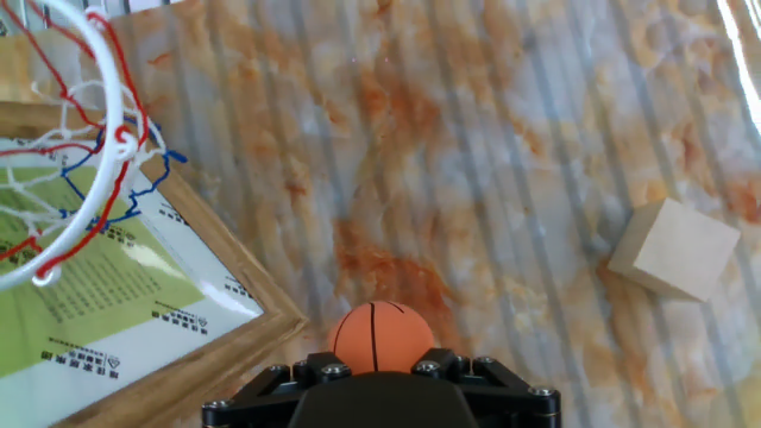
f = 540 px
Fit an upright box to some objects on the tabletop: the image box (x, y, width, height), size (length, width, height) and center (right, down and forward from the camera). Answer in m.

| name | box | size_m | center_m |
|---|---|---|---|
| beige wooden block | [608, 199, 132, 102] | [0.064, 0.063, 0.064] | [0.222, 0.031, 0.422] |

